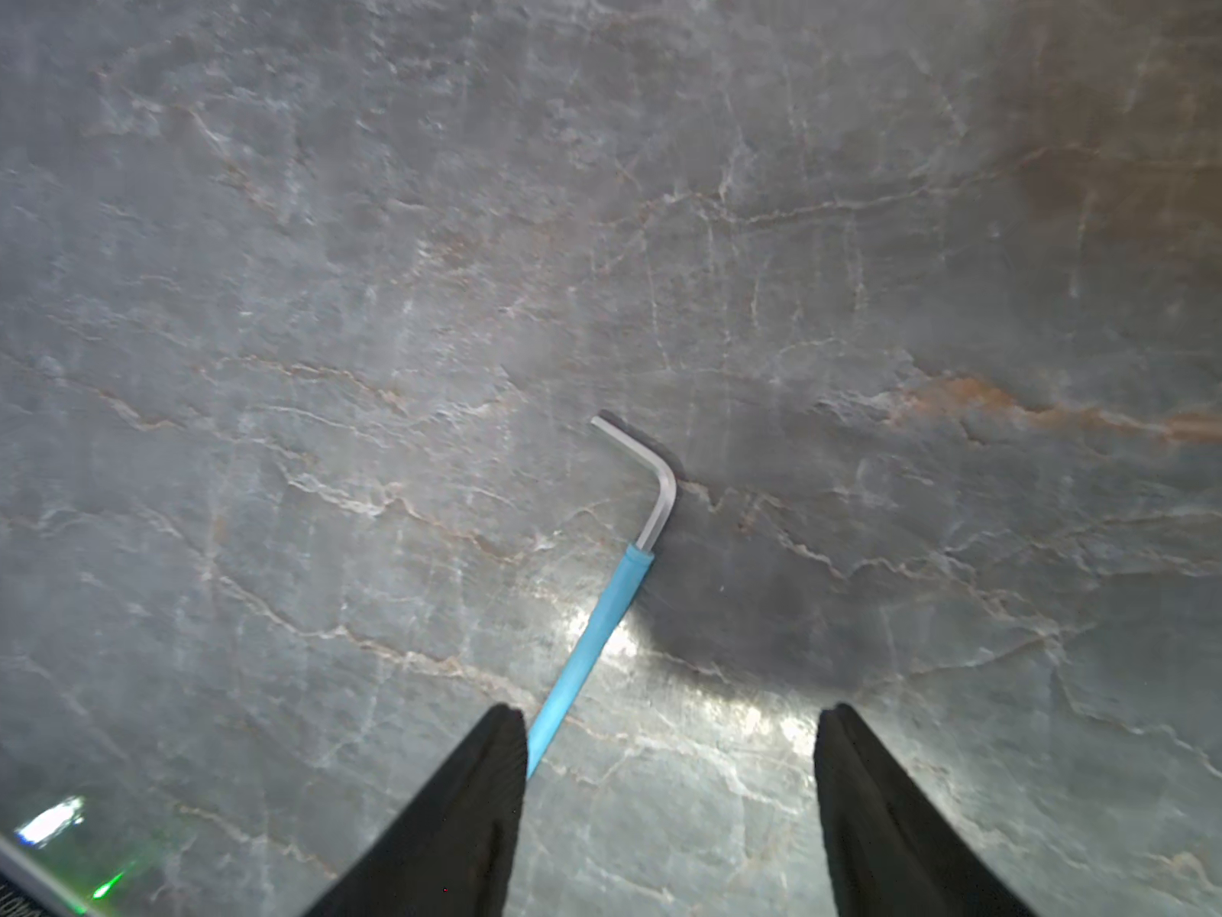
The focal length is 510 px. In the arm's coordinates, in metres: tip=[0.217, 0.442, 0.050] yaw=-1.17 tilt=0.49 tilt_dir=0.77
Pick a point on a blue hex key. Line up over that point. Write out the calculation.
Blue hex key: pixel (591, 635)
Spot straight below the gripper: (689, 663)
Gap right in the picture ~ -0.026 m
Gap up in the picture ~ 0.006 m
Picture right, in the arm's axes = (cos(yaw), sin(yaw)) = (cos(-1.17), sin(-1.17)) = (0.390, -0.921)
Picture up, in the arm's axes = (-sin(yaw), cos(yaw)) = (0.921, 0.390)
Move = gap right * picture right + gap up * picture up = -0.026 * (0.390, -0.921) + 0.006 * (0.921, 0.390) = (-0.005, 0.026) m
Goal = tip + move = (0.217, 0.442) + (-0.005, 0.026) = (0.212, 0.468) m
Distance to move = sqrt((-0.005)**2 + 0.026**2) = 0.026 m
Lined up before moving (within 0.02 m)? 0.026 >= 0.02, so no
